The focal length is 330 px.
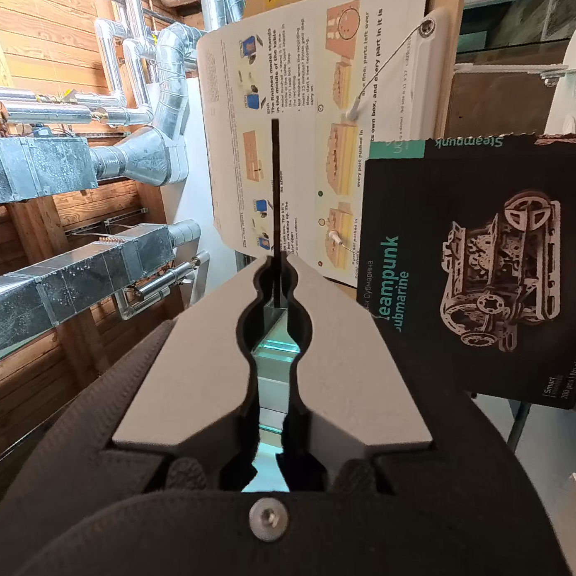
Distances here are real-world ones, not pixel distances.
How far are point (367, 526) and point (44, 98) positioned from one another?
2752 millimetres

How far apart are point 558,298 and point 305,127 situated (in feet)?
0.915

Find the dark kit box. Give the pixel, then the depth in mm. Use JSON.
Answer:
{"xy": [506, 267], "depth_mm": 244}

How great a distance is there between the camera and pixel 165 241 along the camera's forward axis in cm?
275.6

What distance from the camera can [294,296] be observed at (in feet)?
0.346

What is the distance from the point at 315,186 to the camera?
0.385 metres

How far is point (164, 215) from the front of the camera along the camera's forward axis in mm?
3323

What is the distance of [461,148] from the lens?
0.742 feet

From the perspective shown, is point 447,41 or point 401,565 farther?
point 447,41

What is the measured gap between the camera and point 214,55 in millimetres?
406

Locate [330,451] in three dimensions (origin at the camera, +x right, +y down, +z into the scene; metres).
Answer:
(0.009, 0.034, 0.070)

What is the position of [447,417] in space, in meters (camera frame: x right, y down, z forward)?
(0.033, 0.026, 0.070)

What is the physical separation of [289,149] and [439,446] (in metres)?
0.376

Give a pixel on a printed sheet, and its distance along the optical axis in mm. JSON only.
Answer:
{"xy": [312, 104], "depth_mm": 348}

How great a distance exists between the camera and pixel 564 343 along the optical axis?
25.1cm

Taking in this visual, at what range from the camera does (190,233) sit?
10.232 ft

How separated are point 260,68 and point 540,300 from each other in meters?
0.353
